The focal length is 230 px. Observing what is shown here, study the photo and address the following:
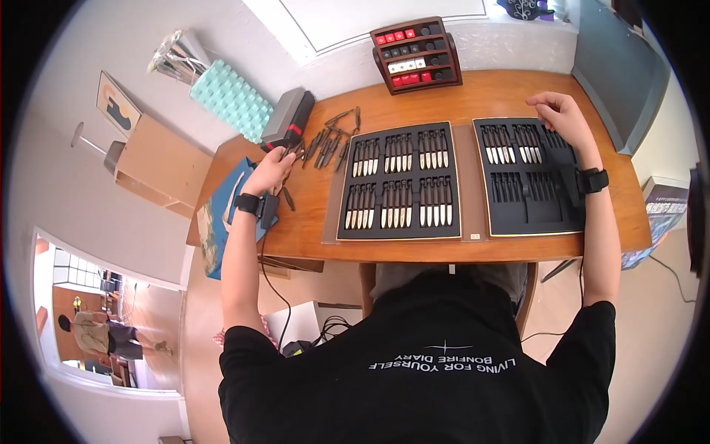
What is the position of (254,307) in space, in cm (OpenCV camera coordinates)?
(-18.7, 15.9, 36.4)

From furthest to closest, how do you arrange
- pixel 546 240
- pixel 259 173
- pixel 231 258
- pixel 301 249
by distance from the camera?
pixel 301 249, pixel 259 173, pixel 231 258, pixel 546 240

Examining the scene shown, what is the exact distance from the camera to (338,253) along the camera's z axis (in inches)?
17.20

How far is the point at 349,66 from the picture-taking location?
1.785 ft

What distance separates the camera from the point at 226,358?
0.24m

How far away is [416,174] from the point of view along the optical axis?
40.5cm

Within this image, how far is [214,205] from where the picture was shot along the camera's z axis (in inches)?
24.20

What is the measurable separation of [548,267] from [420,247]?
3.052 feet

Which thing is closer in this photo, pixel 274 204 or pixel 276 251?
pixel 274 204

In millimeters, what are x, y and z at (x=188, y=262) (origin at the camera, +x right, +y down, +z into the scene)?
(-1854, 452, 1958)

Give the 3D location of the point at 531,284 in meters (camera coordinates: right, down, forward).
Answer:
(0.443, 0.162, 0.438)

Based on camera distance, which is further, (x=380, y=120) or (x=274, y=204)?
(x=380, y=120)

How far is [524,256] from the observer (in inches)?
11.49

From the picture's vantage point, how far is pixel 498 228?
30.5cm

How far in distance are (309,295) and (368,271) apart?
0.84m

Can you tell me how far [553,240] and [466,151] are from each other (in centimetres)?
23.7

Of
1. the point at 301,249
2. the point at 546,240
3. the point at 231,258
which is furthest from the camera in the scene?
the point at 301,249

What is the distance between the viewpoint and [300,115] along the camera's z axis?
62.0 centimetres

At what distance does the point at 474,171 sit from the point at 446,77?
0.771 ft

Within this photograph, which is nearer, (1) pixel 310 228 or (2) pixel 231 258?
(2) pixel 231 258

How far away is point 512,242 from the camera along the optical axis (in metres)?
0.30

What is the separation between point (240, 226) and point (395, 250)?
11.37 inches

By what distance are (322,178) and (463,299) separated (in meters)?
0.40
